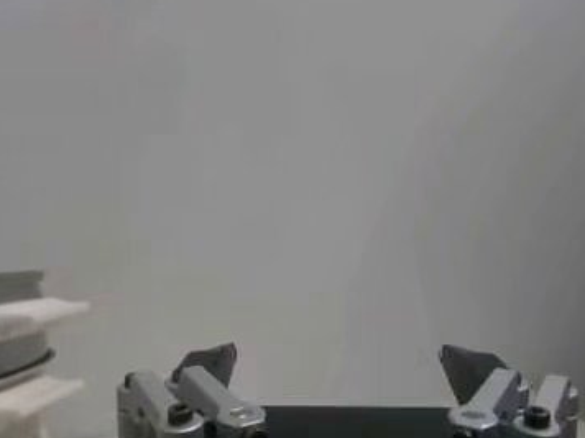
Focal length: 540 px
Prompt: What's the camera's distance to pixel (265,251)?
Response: 28.0in, roughly.

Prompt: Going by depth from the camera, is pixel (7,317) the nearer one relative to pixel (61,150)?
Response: yes

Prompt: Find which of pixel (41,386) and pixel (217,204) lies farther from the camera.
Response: Looks like pixel (217,204).

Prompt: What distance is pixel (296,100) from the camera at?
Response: About 28.5in.

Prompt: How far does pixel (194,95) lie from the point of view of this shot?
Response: 28.6in, roughly.

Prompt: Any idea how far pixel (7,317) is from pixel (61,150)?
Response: Somewhere around 16.4in.

